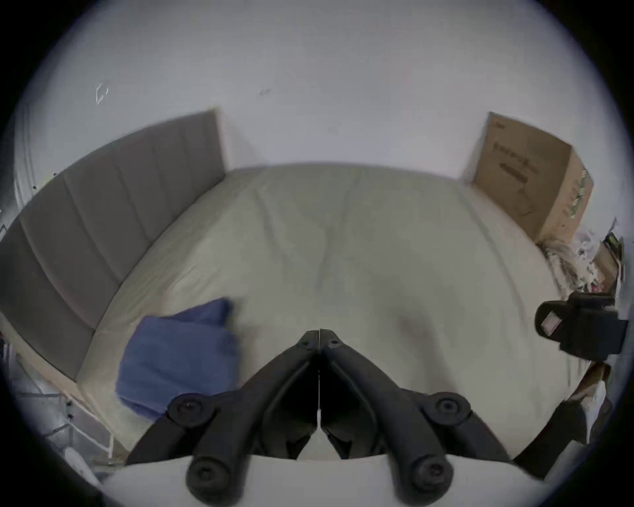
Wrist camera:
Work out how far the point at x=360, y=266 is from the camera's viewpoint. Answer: 14.2 inches
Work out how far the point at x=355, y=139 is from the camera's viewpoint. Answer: 32.6 inches
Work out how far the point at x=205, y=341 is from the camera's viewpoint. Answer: 8.7 inches
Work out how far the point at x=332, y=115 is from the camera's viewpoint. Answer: 29.4 inches
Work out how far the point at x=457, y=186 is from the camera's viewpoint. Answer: 29.6 inches
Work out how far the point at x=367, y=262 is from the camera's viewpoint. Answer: 14.4 inches
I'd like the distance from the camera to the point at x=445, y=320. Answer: 10.4 inches
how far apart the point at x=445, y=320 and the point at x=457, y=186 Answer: 32.9 inches
